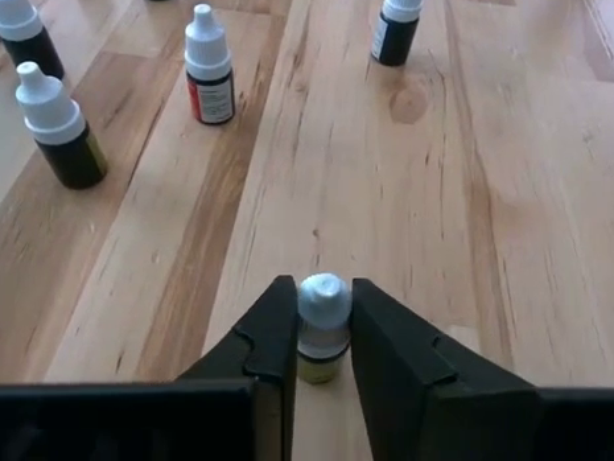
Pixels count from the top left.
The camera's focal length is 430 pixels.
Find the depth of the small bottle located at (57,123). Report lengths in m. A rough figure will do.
0.14 m

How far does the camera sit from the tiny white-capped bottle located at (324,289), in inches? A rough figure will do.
4 in

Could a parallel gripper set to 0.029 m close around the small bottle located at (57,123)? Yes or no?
yes

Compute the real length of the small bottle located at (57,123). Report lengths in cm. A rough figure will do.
5 cm

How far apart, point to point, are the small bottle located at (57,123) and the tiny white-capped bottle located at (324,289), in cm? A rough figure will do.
11 cm

